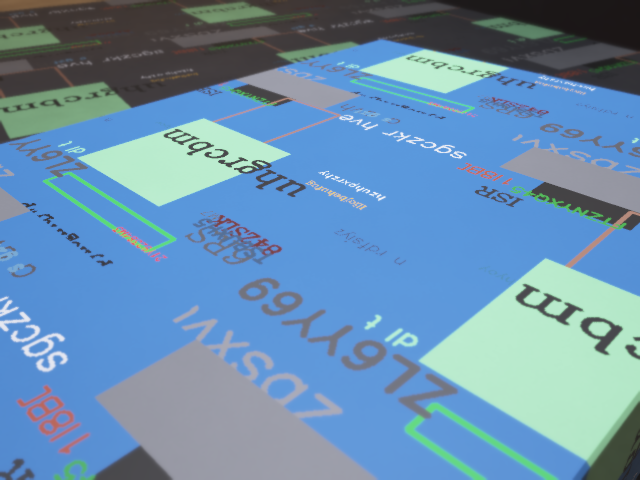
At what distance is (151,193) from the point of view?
17.7 centimetres

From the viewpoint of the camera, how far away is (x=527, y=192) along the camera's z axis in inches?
6.94

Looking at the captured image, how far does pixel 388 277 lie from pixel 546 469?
5.5cm

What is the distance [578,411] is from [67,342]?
0.10 metres

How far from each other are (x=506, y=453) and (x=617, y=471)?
40 millimetres

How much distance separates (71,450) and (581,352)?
0.09 m

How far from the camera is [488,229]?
6.24 inches

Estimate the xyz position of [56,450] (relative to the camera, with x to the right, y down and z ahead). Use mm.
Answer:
(-42, 34, 100)

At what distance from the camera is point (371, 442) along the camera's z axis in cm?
10.1

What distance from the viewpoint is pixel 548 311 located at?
130mm

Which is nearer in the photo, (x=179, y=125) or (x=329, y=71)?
(x=179, y=125)

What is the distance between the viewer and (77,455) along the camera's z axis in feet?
0.32

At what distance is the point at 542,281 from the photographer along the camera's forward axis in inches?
5.47

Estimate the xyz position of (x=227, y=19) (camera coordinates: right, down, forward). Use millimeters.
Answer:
(-90, -214, 606)

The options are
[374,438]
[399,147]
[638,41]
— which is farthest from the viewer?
[638,41]

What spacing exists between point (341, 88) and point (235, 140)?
67 mm

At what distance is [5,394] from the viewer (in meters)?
0.11

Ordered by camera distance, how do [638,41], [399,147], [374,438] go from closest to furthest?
1. [374,438]
2. [399,147]
3. [638,41]

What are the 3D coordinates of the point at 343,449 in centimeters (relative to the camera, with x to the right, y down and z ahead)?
(0.4, 3.3, 9.9)

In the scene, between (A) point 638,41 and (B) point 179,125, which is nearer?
(B) point 179,125

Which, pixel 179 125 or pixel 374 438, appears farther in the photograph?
pixel 179 125

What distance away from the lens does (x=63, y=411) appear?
0.11 metres
